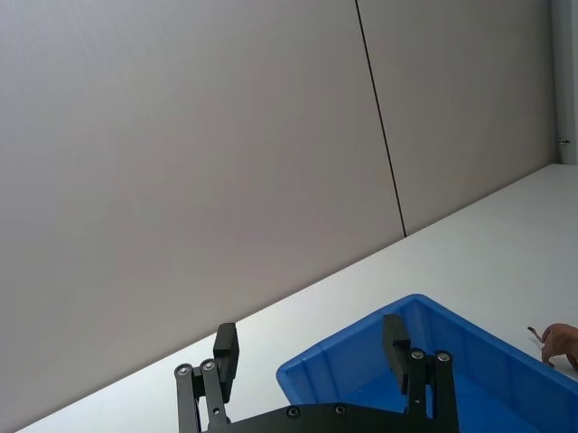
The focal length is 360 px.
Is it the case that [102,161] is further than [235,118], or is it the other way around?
[235,118]

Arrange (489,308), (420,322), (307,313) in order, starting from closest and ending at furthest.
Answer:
(420,322) < (489,308) < (307,313)

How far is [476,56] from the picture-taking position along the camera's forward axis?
65.9 centimetres

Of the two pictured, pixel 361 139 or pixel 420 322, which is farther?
pixel 361 139

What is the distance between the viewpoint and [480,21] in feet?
2.122

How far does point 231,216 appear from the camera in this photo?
0.536 meters

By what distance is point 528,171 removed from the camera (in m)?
0.771

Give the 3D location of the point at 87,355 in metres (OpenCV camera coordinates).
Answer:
(-0.280, 0.200, 0.486)

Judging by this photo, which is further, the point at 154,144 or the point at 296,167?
the point at 296,167

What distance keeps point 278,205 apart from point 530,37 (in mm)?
613

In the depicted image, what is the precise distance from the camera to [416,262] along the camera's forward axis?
57.7 cm

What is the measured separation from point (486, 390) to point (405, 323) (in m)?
0.091

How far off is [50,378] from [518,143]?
925mm

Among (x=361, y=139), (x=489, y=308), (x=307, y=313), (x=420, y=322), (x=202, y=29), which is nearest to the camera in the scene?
(x=420, y=322)

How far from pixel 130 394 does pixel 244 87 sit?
0.447m

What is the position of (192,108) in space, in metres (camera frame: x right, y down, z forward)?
(-0.135, -0.142, 0.490)

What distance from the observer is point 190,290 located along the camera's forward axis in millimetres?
530

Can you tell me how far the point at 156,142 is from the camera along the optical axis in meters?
0.478

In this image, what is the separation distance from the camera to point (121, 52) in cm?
44.6

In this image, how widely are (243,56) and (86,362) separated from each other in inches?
18.93

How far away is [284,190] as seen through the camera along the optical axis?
1.851 ft

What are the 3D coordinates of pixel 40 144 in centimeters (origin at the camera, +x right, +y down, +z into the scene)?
(-30.3, -8.0, 42.7)

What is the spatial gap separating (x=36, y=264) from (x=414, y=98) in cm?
62.9
